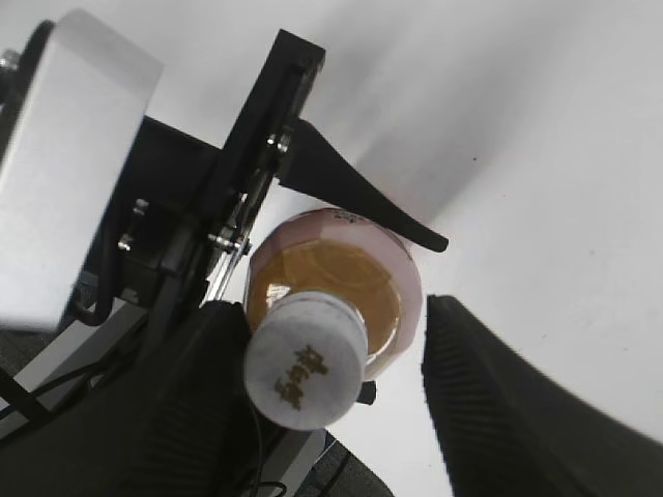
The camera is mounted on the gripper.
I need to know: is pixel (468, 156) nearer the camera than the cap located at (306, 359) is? No
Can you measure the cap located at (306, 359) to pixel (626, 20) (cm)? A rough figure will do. 29 centimetres
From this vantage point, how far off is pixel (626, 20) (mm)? 293 millimetres
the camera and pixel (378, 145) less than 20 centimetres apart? No
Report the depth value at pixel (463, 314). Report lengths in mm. 107 millimetres
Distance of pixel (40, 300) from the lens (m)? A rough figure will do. 0.11 metres
